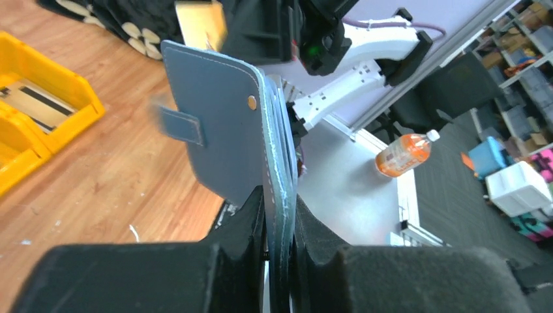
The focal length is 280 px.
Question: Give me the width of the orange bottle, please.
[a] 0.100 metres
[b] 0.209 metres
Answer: [a]

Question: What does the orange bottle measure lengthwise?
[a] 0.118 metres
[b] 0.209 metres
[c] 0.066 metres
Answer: [b]

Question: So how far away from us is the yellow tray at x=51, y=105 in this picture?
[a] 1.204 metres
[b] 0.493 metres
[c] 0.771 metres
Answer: [b]

